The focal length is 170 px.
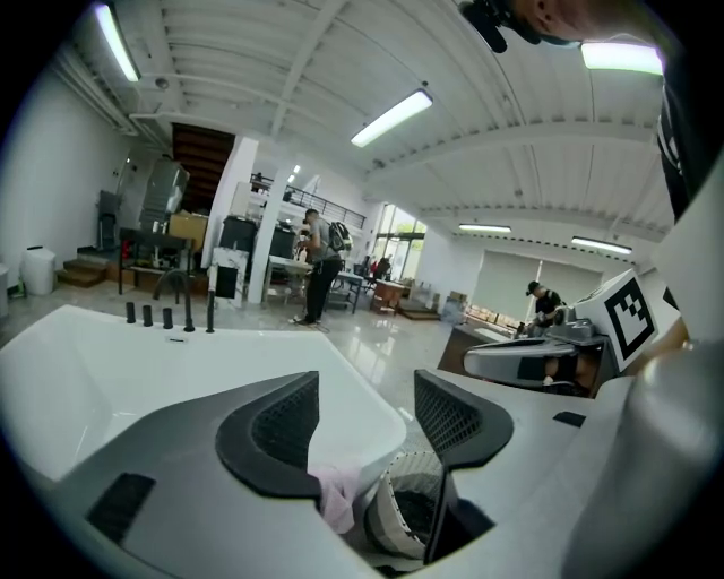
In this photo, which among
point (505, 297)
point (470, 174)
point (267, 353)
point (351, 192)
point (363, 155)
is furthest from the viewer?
point (351, 192)

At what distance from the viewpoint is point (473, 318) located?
485.1 centimetres

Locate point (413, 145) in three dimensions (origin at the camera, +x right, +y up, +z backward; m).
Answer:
(0.651, 2.098, -2.043)

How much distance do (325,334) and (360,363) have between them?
716 millimetres

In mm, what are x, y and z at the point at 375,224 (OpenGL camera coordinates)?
(243, 2541, -6571)

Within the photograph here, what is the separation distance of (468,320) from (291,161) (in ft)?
19.354

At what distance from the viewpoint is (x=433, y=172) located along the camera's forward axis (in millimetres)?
2571

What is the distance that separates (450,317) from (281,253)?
4.788 metres

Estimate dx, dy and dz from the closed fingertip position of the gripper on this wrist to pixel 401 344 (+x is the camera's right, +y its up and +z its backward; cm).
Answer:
(49.7, -83.0, -249.3)

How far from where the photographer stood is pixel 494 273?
180.44 inches

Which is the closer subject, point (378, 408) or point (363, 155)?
point (378, 408)

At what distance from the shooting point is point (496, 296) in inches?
176.27

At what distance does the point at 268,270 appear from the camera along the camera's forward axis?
2492 millimetres

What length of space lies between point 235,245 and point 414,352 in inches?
123.00

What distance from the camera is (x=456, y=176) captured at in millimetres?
2460

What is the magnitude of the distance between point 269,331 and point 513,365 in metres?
0.965

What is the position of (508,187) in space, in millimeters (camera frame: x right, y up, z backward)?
(2293, 1668, -2114)

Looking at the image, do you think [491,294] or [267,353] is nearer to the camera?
[267,353]

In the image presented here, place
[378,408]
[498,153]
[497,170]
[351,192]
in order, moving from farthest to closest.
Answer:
[351,192] → [497,170] → [498,153] → [378,408]

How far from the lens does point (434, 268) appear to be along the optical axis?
604.7 centimetres

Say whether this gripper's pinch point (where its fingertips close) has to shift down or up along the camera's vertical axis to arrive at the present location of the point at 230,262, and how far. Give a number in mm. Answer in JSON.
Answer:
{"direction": "up", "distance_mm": 389}

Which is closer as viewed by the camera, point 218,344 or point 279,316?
point 218,344

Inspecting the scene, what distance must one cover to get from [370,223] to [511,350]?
7058 millimetres

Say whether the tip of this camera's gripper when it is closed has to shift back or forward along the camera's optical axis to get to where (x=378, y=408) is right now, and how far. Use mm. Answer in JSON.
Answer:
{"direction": "forward", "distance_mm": 416}

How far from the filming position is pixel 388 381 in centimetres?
156.7

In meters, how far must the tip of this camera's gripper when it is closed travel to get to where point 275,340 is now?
0.829

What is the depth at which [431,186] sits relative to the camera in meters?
3.027
